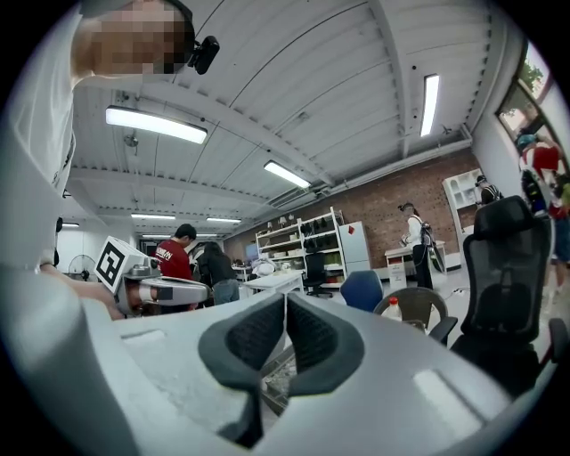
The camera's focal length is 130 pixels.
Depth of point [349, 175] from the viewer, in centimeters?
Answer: Around 344.3 cm.
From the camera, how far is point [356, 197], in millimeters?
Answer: 3276 mm, roughly.
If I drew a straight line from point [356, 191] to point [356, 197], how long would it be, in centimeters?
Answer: Just about 14.6 cm.
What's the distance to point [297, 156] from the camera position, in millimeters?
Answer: Looks like 2261 mm.
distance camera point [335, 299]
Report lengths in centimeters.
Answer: It's 247.8 cm away.
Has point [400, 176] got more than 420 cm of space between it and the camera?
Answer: nope
